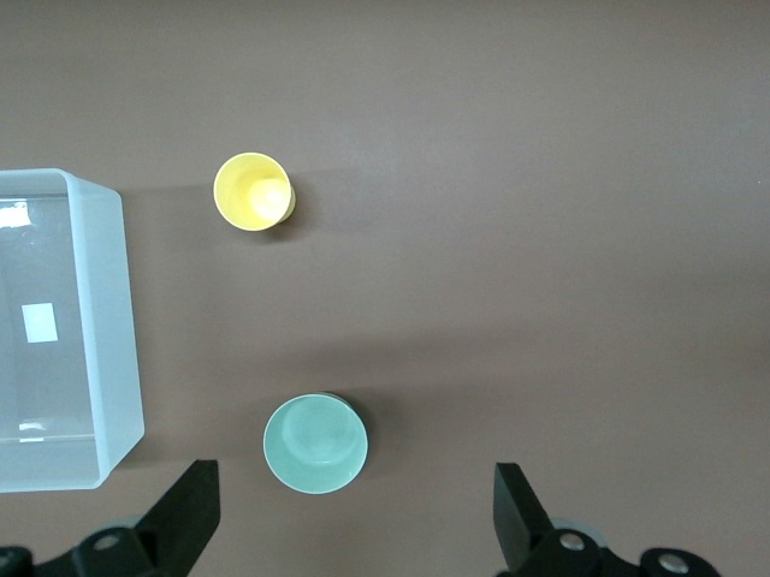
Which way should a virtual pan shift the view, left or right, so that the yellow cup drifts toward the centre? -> left
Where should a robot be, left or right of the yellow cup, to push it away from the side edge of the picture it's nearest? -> left
